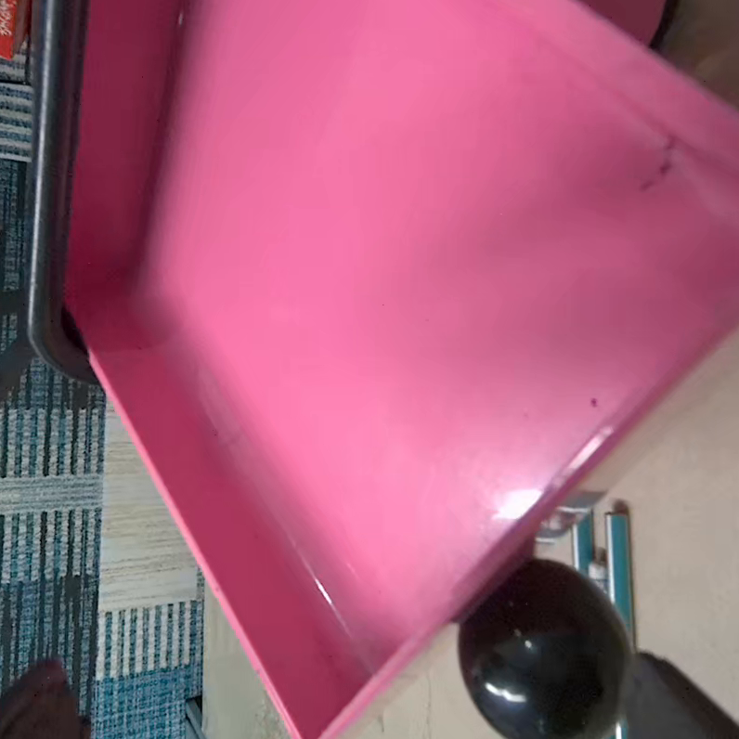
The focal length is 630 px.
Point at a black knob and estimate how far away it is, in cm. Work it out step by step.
Position in the image: (542, 662)
Endpoints: (487, 722), (611, 606)
Size in the image = sqrt((611 - 487)**2 + (722 - 606)**2) = 170 px
Actual size ~ 2.9 cm
Depth = focal length * actual size / size in the image = 630 * 2.9 / 170 = 10.7 cm
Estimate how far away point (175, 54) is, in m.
0.188
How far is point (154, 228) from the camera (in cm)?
21.6
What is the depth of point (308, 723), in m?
0.154
